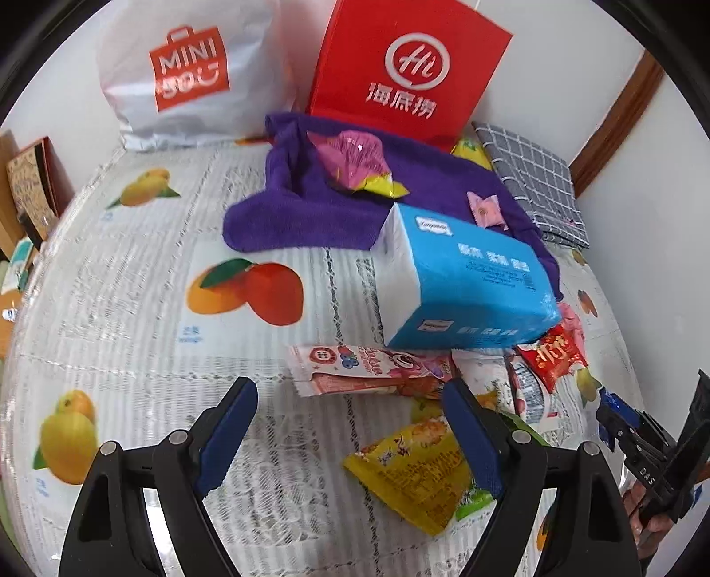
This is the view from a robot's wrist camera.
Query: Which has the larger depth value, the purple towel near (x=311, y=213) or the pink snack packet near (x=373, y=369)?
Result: The purple towel
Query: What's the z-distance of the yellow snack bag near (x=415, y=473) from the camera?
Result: 11.9cm
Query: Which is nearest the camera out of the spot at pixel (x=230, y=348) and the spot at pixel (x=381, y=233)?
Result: The spot at pixel (x=230, y=348)
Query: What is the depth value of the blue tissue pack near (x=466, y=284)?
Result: 15.9cm
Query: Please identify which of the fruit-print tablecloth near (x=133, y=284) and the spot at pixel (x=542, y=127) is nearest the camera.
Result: The fruit-print tablecloth near (x=133, y=284)
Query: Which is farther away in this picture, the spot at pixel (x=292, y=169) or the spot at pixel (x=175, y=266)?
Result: The spot at pixel (x=292, y=169)
